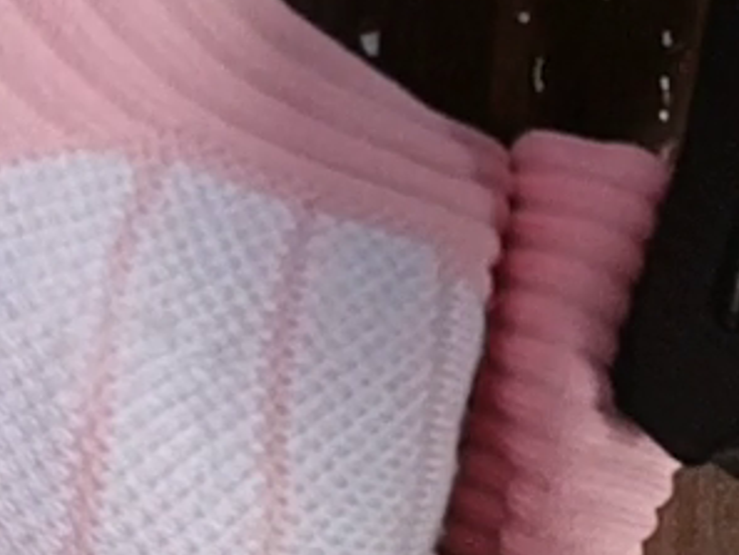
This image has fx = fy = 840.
1. Along the viewing direction, how far away is the surface at (354, 289)? Measure in centimetres. Round it.
approx. 7 centimeters
2. distance from camera to the surface at (551, 536)? Measure in centimetres. Round it.
approx. 9 centimeters
3. What's the 3D distance the surface at (354, 289) to the surface at (498, 494)? Measure in centimetres. Round it.
approx. 3 centimeters
4. Is the surface at (650, 354) nearer than 20 centimeters to the camera or not? Reply YES or NO.
YES
